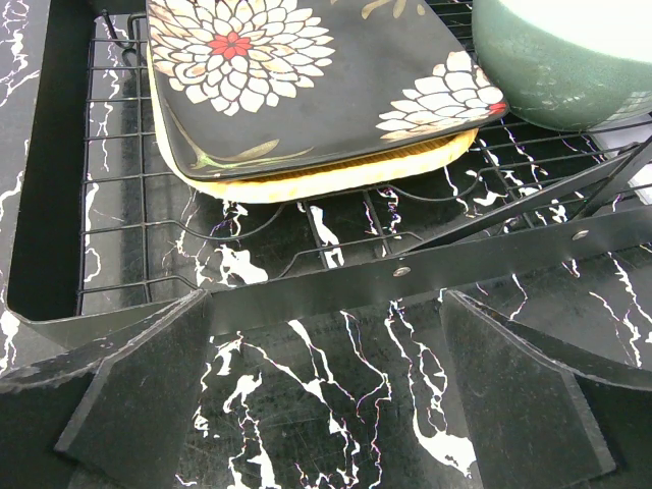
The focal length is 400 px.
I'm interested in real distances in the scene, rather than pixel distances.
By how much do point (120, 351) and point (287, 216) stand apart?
0.557 ft

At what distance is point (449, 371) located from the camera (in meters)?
0.20

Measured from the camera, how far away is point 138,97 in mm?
301

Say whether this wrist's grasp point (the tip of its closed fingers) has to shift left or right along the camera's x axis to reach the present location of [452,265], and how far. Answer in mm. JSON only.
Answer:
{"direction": "right", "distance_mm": 61}

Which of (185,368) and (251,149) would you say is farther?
(251,149)

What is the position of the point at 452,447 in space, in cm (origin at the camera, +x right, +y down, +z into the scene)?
(5.7, 9.3, 18.5)

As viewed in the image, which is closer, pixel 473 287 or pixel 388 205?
pixel 473 287

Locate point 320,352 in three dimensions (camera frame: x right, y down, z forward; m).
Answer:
(-0.005, 0.054, 0.207)

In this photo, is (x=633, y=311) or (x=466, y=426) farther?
(x=633, y=311)

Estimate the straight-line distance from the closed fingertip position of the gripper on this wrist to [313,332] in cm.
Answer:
6.9

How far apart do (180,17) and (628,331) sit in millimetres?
340

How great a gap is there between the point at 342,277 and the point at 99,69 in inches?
11.08

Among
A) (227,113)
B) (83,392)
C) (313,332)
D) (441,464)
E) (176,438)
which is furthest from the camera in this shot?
(227,113)

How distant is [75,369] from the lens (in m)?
0.08

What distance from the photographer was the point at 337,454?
0.603 feet

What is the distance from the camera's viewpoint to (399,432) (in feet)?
0.62

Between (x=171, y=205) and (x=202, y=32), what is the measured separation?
125 millimetres

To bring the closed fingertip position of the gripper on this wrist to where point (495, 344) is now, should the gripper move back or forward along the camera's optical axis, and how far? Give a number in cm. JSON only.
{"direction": "back", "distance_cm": 4.7}

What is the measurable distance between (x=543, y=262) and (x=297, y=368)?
5.83 inches

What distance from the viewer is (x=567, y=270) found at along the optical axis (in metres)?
0.23

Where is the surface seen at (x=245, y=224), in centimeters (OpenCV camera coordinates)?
(-5.3, -1.5, 24.7)

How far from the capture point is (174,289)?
22.6 cm

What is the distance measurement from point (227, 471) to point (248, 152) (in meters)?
0.16

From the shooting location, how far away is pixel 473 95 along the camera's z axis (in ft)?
0.78

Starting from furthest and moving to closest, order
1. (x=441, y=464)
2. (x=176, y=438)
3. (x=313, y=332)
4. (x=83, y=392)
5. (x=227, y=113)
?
(x=227, y=113), (x=313, y=332), (x=441, y=464), (x=176, y=438), (x=83, y=392)

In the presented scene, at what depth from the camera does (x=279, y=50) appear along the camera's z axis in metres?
0.27

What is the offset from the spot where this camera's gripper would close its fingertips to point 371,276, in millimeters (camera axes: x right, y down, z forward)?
(21, -7, 34)
